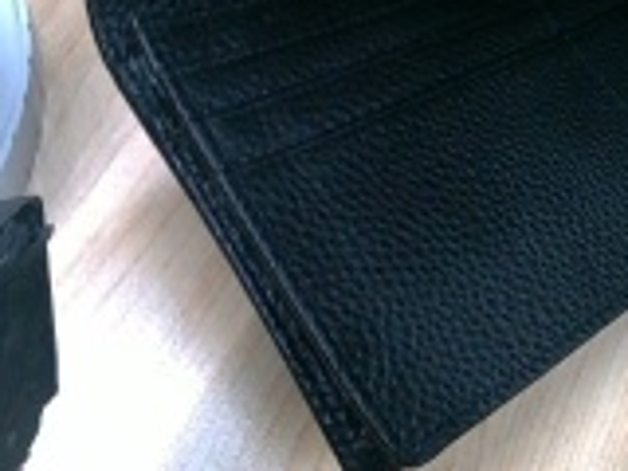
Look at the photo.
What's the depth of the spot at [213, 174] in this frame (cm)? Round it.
It's 13 cm away.

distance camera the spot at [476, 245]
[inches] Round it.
About 6 in from the camera.

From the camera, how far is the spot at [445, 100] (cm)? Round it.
Roughly 16 cm from the viewpoint.

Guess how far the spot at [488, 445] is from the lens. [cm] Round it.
Around 17 cm.

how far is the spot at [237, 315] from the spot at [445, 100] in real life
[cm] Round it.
Roughly 6 cm.

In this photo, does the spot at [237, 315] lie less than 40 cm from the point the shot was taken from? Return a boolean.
True

